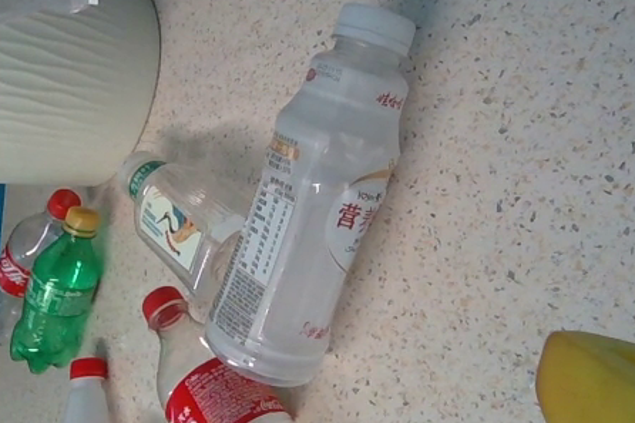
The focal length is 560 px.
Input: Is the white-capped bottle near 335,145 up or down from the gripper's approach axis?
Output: down
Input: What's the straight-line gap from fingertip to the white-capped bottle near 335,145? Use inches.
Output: 7.2 inches
